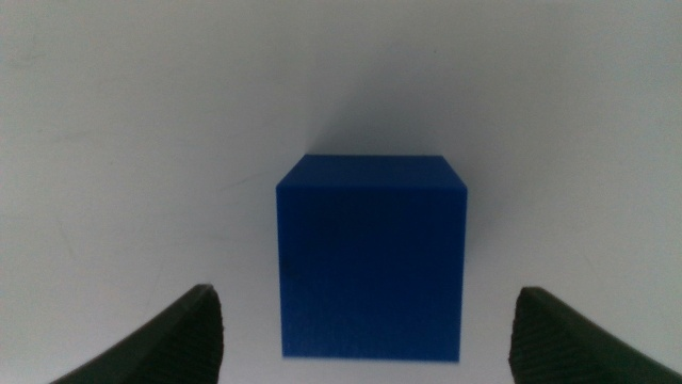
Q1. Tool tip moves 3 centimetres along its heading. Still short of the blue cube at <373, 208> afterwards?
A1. No

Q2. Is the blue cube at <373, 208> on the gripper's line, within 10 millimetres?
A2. No

